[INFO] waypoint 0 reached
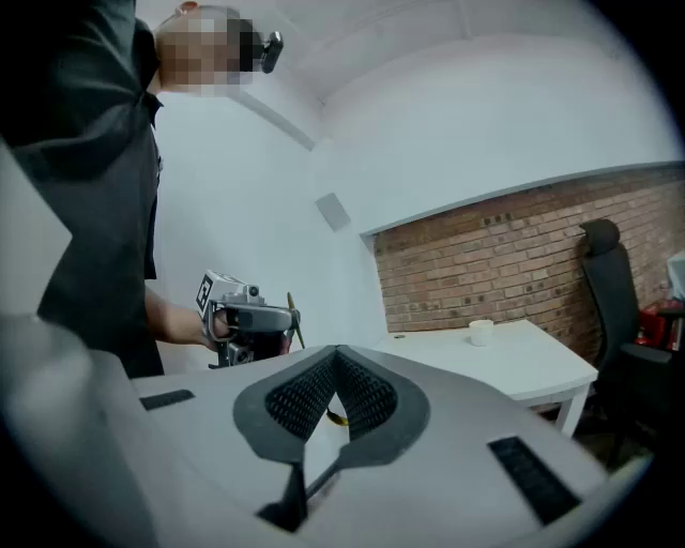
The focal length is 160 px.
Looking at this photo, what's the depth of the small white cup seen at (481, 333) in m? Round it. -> 0.51
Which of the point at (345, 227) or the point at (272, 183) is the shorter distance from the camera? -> point at (272, 183)
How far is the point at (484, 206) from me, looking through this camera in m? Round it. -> 0.73
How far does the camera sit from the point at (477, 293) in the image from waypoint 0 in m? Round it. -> 0.75
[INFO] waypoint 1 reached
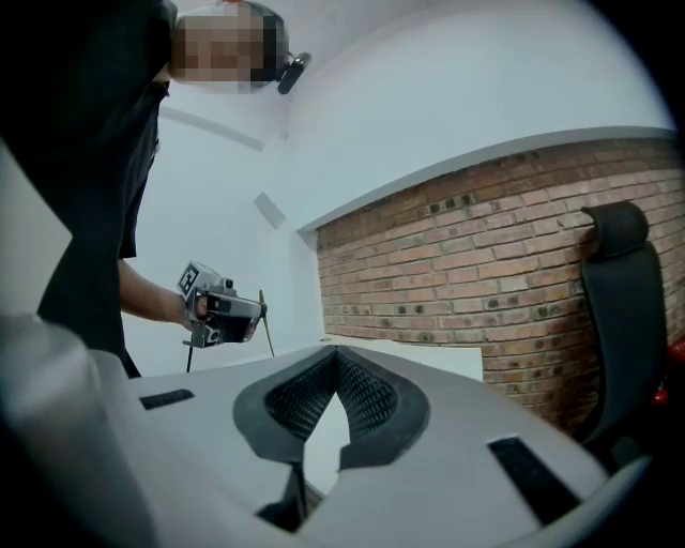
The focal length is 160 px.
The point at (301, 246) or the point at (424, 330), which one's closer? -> point at (424, 330)
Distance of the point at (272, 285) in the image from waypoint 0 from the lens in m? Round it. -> 0.65
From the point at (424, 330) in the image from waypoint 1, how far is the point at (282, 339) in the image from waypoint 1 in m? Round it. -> 0.75
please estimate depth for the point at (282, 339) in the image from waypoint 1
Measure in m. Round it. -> 0.86
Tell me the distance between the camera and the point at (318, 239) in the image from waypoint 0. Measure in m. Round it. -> 0.89
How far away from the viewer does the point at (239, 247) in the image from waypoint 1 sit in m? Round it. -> 0.84
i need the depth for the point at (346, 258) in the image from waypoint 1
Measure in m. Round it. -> 0.93
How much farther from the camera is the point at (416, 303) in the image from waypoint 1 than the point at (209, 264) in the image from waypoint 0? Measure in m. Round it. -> 0.18
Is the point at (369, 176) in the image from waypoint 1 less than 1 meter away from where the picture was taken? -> Yes.
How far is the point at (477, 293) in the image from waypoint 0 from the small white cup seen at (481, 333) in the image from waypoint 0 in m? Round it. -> 0.33
